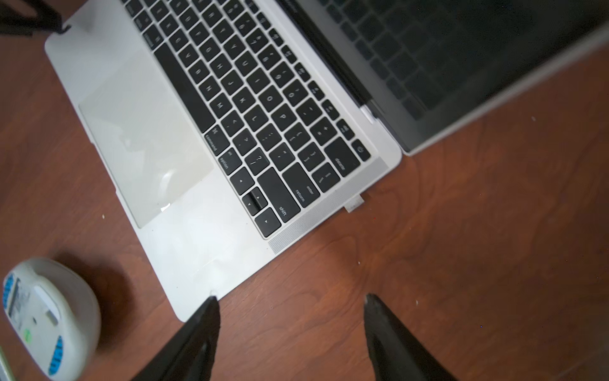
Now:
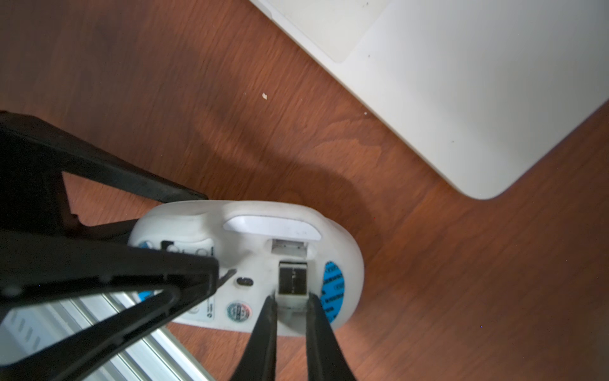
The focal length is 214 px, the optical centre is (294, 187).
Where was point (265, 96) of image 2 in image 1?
[103, 216]
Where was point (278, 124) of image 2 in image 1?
[106, 234]
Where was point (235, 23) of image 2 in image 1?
[99, 170]
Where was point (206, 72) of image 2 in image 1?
[77, 190]
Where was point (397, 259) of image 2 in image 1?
[145, 333]
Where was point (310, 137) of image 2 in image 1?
[119, 248]
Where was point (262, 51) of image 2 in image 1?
[108, 191]
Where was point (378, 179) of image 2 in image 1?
[146, 284]
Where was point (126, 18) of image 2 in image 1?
[44, 140]
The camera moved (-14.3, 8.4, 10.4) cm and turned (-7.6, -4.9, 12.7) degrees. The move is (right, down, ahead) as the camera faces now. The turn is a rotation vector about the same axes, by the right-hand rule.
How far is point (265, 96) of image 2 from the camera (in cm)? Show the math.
In image 1: (103, 216)
Lens distortion: small, but non-square pixels can throw off triangulation
Estimated depth ≈ 12.2 cm
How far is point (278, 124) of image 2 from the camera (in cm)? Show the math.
In image 1: (106, 234)
Lens distortion: small
With the camera's turn undone = (106, 234) rotated by (7.6, 4.9, -12.7) degrees = (151, 237)
Parallax in x = 151 − 278 = -127 px
Pixels from centre = 151 − 294 = -143 px
Depth = (focal length × move right − pixels from centre × move ahead) ÷ parallax = (214 × (-14.3) − (-143) × 10.4) ÷ (-127) = (-3060.2 − (-1487.2)) ÷ (-127) = -1573 ÷ (-127) = 12.4 cm
